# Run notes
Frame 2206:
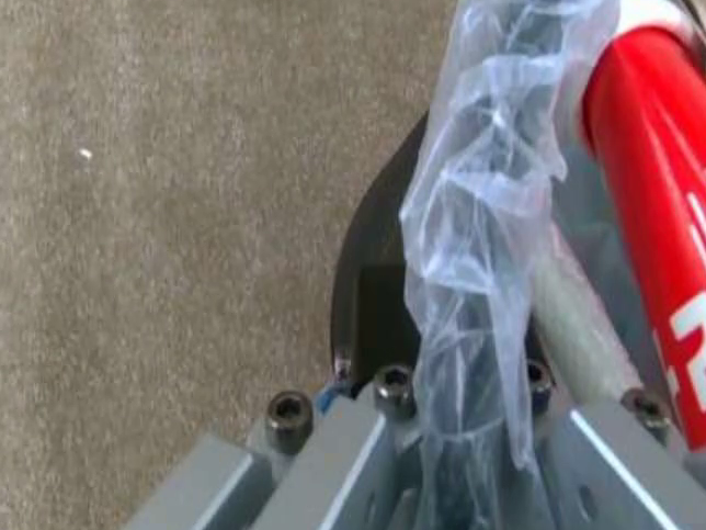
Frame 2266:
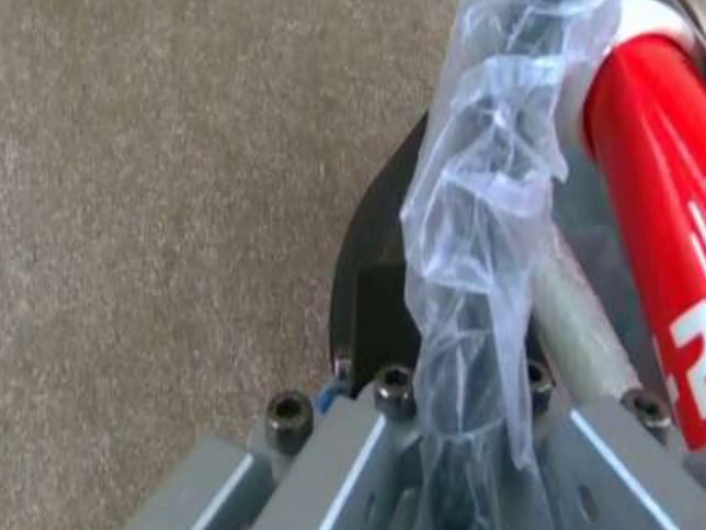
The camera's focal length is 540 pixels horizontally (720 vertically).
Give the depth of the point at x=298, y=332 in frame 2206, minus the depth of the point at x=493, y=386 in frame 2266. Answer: 11.9 inches
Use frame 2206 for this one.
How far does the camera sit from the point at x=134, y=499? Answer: 14.4 inches
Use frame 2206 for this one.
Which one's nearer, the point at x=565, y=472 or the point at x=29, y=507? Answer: The point at x=565, y=472
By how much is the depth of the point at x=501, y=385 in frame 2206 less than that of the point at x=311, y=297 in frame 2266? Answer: 11.9 inches
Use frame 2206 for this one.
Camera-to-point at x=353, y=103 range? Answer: 17.2 inches
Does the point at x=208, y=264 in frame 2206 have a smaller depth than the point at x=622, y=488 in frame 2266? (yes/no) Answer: No
